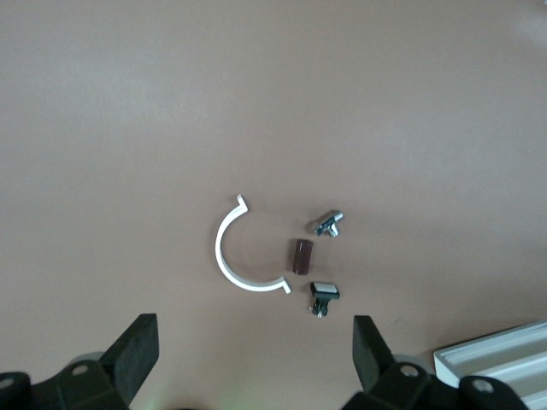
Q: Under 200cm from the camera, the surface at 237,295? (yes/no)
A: Yes
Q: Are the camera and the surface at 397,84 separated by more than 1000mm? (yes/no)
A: No
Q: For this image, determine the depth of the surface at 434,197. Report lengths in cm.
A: 63.2cm.
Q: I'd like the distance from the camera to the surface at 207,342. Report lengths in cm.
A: Maybe 62.8cm.
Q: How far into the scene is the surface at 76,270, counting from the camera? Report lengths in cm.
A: The surface at 76,270 sits about 57.3cm away.
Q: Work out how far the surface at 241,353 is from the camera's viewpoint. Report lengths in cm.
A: The depth is 64.1cm.
